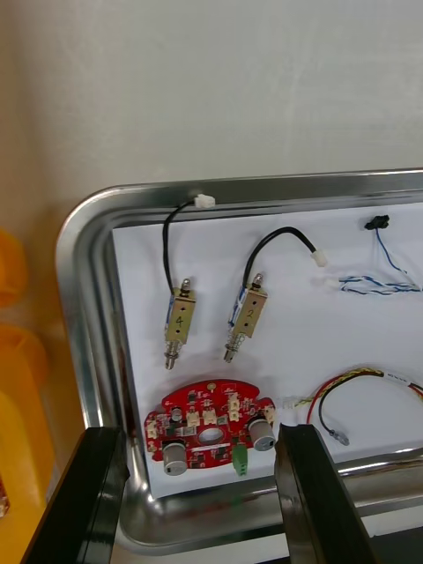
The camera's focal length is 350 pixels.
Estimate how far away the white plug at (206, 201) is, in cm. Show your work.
Real size ≈ 1.0 cm
Edges: (194, 201), (215, 201)
Size in pixels = 215 − 194 = 21 px
Depth = focal length × real size ÷ size in pixels = 350 × 1.0 ÷ 21 = 16.7 cm
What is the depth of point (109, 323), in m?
0.207
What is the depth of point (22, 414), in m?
0.158
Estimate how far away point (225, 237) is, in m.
0.210
